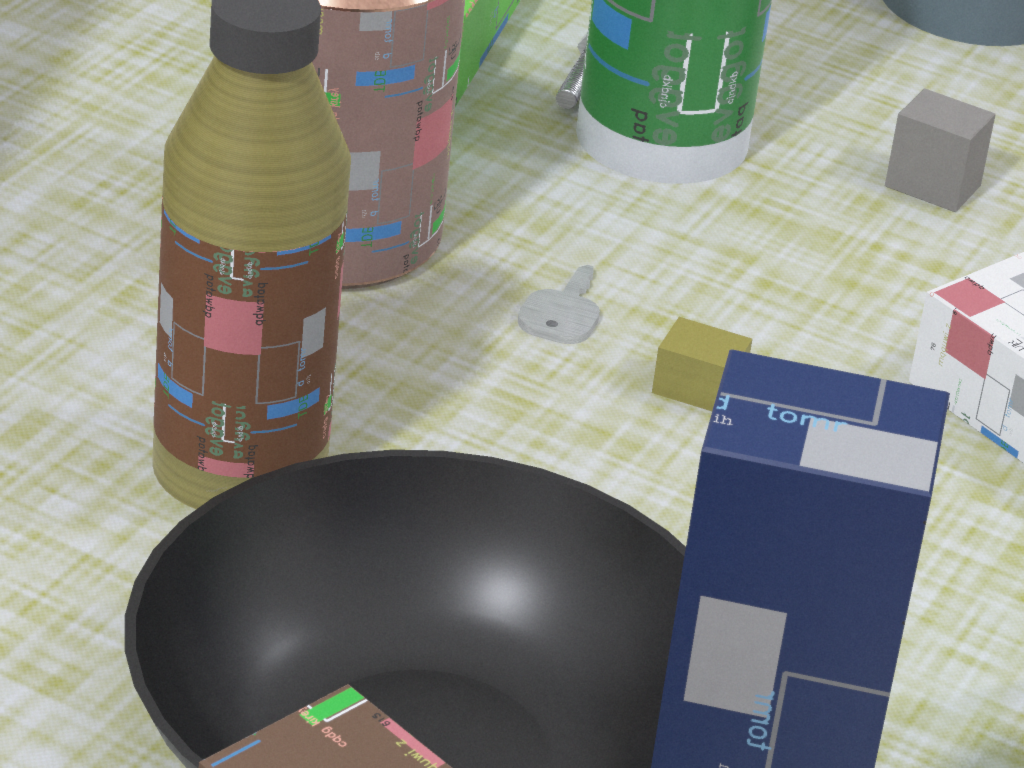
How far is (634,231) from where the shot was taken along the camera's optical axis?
1.115 m

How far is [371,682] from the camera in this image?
906 mm

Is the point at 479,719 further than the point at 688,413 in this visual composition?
No

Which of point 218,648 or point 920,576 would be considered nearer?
point 218,648

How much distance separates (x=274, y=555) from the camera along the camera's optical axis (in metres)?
0.913

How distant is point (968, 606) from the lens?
3.167 ft

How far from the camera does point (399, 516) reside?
92.7 cm

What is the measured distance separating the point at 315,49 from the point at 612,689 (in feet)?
0.635

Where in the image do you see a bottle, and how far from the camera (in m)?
(250,257), 0.914 m

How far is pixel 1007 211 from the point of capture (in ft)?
3.768

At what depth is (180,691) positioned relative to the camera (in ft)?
2.843

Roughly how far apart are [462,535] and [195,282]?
10.4cm

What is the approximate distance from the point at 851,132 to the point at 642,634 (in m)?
0.332

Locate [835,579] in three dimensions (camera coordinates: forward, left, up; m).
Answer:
(0.707, -0.070, -0.042)

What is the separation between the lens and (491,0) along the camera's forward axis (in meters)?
1.187

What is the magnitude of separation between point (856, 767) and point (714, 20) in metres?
0.427

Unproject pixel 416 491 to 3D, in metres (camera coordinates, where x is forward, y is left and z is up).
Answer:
(0.927, 0.027, -0.030)

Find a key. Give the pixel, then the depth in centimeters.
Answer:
(561, 311), 106.6 centimeters

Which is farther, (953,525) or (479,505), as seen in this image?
(953,525)
